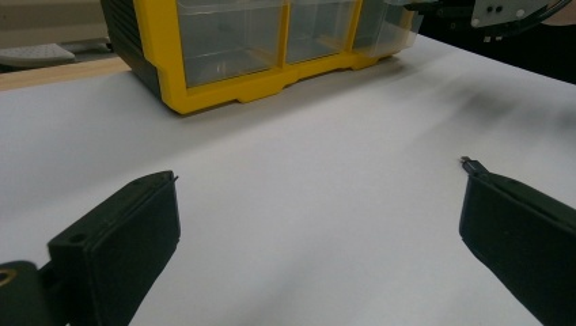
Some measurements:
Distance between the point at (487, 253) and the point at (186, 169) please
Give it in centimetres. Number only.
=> 19.9
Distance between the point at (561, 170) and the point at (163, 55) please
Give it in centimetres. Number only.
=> 37.6
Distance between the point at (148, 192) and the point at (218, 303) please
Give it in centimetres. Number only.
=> 10.2
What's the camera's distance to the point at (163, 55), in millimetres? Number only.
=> 229
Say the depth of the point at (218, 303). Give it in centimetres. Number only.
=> 15.2
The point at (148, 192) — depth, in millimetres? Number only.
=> 74
